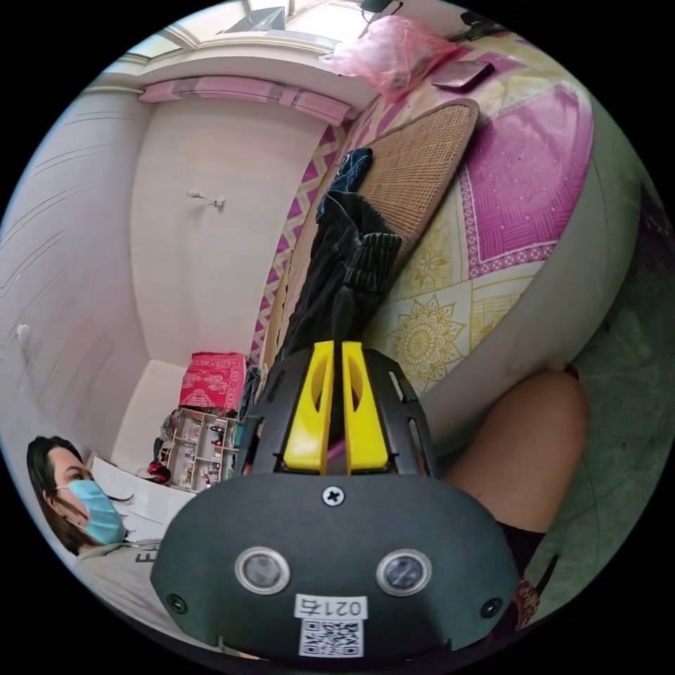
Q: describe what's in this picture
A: A fisheye view of a room from a gripper with yellow fingers, showing a bed with a patterned purple and yellow cover, a woven mat, dark clothing, and a person in a blue face mask at the lower left.
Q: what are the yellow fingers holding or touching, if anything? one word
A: clothing
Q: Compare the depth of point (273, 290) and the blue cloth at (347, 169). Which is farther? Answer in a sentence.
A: Point (273, 290) is further.
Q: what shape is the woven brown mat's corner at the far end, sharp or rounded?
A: rounded
